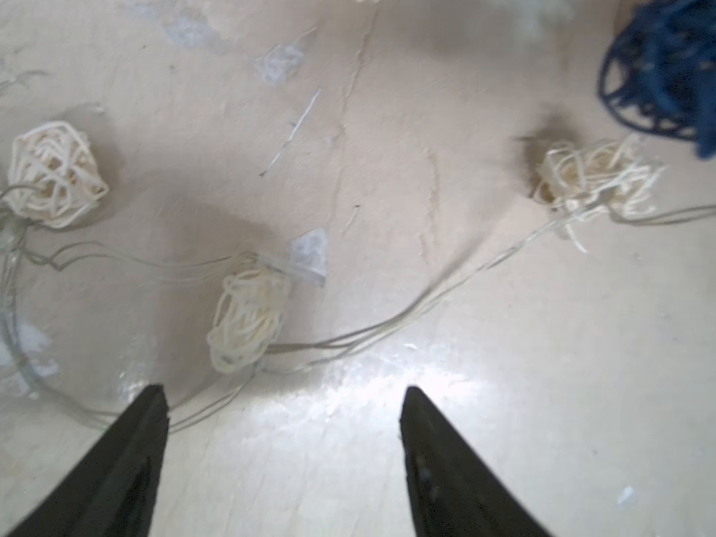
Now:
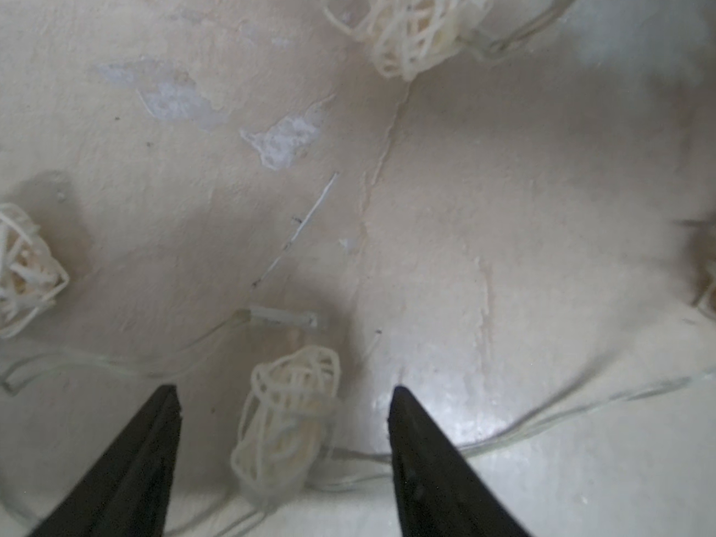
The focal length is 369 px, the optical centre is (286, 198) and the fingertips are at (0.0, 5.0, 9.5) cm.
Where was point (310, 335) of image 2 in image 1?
[307, 209]
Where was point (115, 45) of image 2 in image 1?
out of view
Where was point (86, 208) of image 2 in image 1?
[122, 119]
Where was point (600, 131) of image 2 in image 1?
[507, 53]
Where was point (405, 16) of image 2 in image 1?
out of view
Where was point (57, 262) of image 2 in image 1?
[99, 174]
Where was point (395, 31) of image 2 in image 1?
out of view
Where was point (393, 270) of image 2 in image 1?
[365, 160]
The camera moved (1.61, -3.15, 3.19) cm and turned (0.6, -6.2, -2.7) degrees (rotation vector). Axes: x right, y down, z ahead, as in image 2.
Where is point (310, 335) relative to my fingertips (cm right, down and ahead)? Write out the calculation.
In image 1: (307, 209)
Lens distortion: small
Without the rotation = (307, 209) rotated by (-0.6, 6.2, 2.7) degrees = (347, 215)
Parallax in y = 215 − 335 = -120 px
Pixels from centre = 215 − 198 = 17 px
Depth = (focal length × move down − pixels from centre × move ahead) / parallax = (369 × (-3.15) − 17 × 3.19) / (-120) = (-1162.35 − 54.23) / (-120) = -1216.58 / (-120) = 10.1 cm
Right of the camera ≈ 0.7 cm
Down from the camera ≈ 3.5 cm
From the fingertips = (right, down, depth) − fingertips = (0.7, 3.5, 10.1) − (0.0, 5.0, 9.5) = (0.7, -1.5, 0.6) cm
Between the fingers? maybe
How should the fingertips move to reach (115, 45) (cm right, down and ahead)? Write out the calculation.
In image 1: out of view, so can't triangulate
Estimated depth ≈ 11.5 cm
Right of the camera ≈ -5.3 cm
Down from the camera ≈ -4.5 cm
From the fingertips = (right, down, depth) − fingertips = (-5.3, -4.5, 11.5) − (0.0, 5.0, 9.5) = (-5.3, -9.5, 2.0) cm
Between the fingers? no
